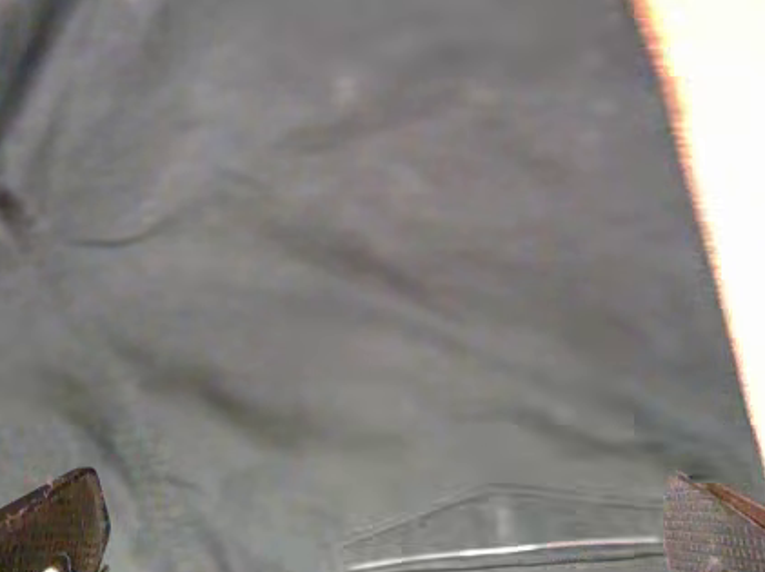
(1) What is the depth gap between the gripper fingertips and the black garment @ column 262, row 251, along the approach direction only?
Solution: 15.2 centimetres.
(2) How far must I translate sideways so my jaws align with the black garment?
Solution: Left 5.5 centimetres.
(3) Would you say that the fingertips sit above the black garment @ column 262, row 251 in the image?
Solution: No.
